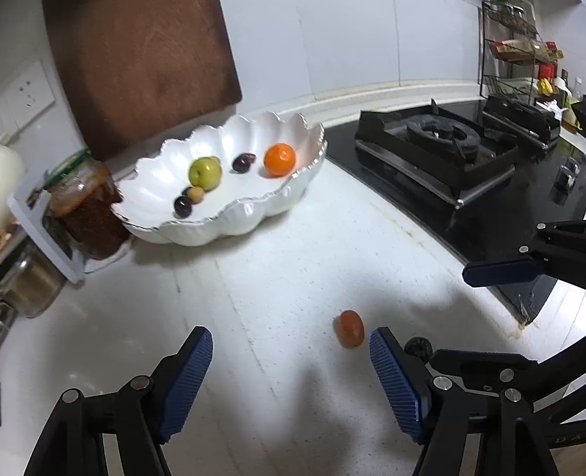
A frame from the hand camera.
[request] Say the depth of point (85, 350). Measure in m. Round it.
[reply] I'd say 0.21 meters.
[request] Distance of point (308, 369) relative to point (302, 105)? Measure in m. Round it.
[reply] 0.48 meters or so.
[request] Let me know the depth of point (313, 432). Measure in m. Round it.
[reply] Roughly 0.14 meters.
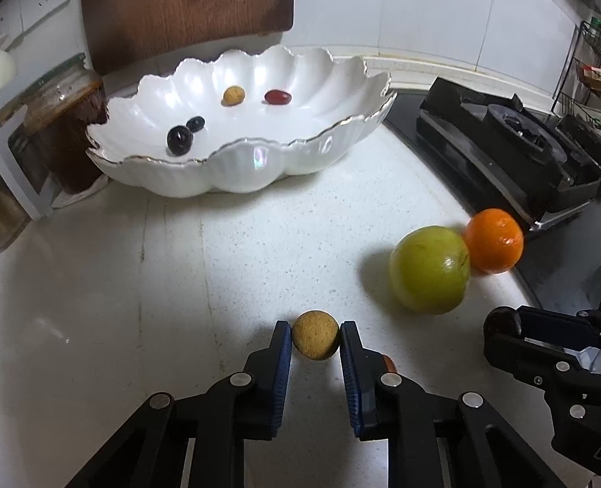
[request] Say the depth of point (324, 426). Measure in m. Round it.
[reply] I'd say 0.11 meters.
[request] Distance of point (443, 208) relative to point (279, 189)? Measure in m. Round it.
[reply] 0.13 meters or so.
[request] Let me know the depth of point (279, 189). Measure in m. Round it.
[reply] Roughly 0.21 meters.
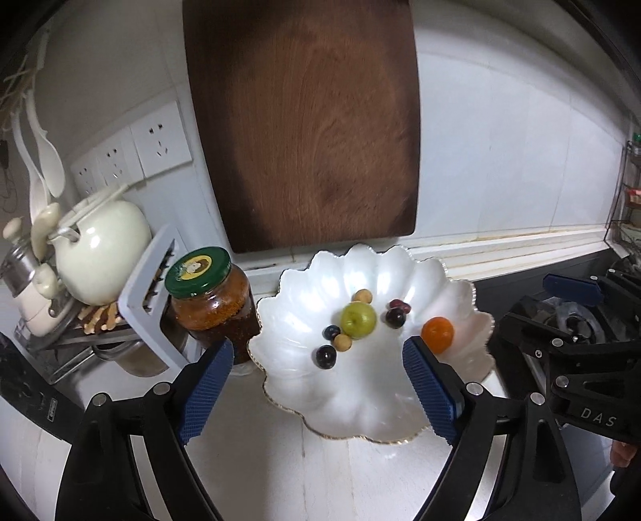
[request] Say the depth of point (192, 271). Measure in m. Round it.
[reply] I'd say 0.25 meters.
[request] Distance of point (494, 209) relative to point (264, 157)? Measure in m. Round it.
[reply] 0.40 meters or so.
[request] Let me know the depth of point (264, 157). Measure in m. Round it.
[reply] Roughly 0.27 meters.
